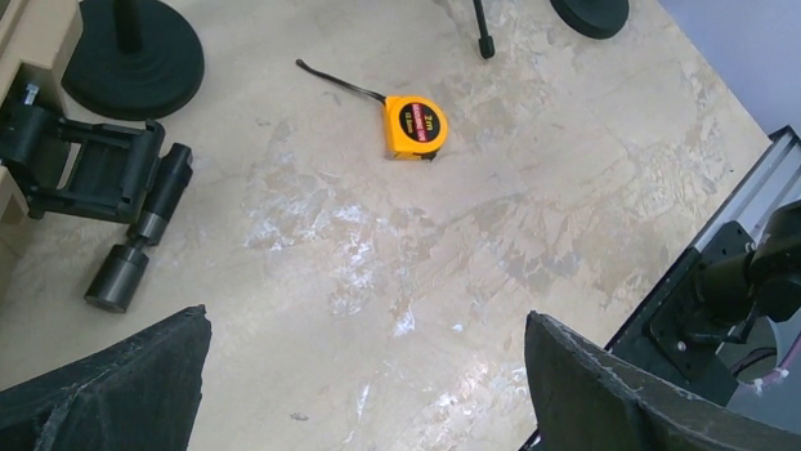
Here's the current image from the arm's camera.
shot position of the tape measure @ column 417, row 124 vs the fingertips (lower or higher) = higher
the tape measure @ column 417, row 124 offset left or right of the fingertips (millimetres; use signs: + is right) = 27
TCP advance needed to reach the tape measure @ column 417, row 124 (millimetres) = 319
